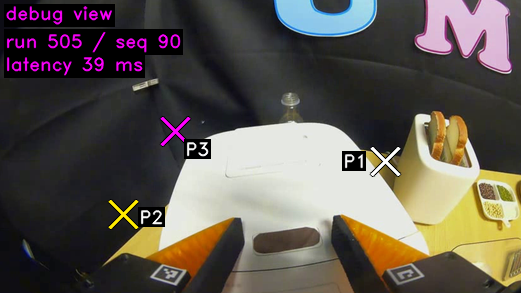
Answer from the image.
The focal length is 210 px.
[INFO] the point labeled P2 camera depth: 0.689 m
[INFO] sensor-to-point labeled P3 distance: 0.825 m
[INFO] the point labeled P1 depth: 0.517 m
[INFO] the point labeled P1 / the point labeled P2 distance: 1.024 m
